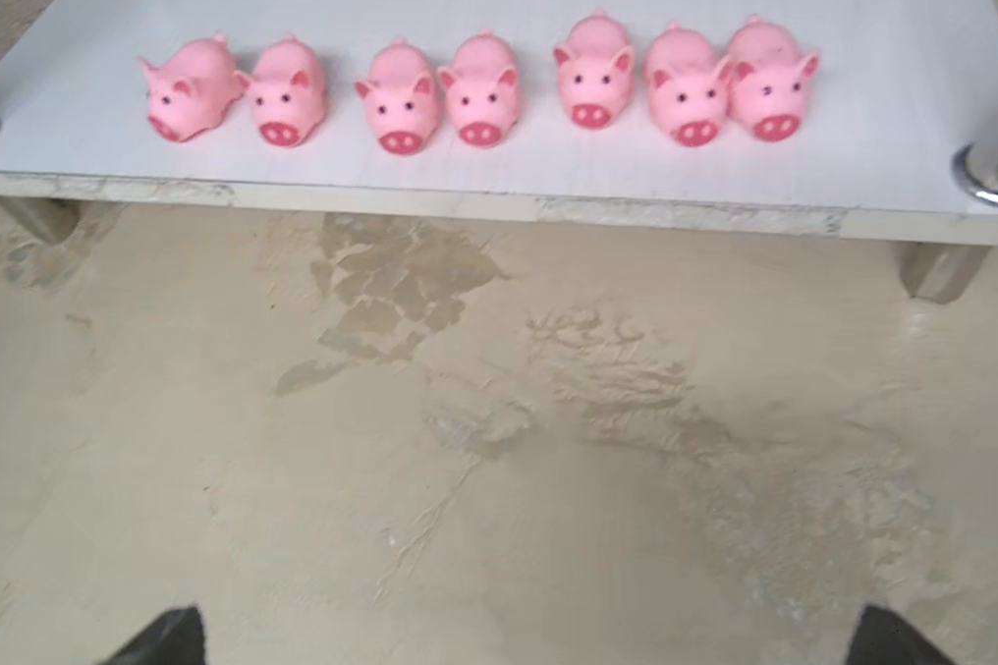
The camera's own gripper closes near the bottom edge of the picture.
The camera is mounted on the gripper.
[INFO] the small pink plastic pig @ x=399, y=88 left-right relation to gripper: left
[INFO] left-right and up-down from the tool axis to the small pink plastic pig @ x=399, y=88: left: 5.0 cm; up: 3.0 cm
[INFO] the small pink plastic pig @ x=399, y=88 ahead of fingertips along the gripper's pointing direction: 21.6 cm
